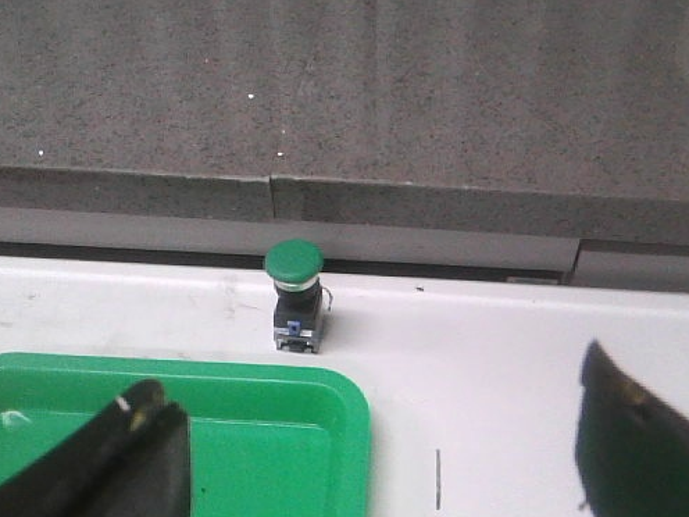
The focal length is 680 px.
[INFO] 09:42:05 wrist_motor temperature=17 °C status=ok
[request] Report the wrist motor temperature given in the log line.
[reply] 17 °C
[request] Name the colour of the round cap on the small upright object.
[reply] The round cap is green.
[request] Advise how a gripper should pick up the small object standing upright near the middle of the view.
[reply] Grip it gently by the sides of its dark body, without pressing down on the top.
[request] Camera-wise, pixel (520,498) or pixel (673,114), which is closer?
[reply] pixel (520,498)
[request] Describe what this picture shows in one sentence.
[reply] A push-button switch with a green round cap stands on a white surface behind a green tray, with a speckled grey panel in the background and dark blurry gripper fingers in the foreground.
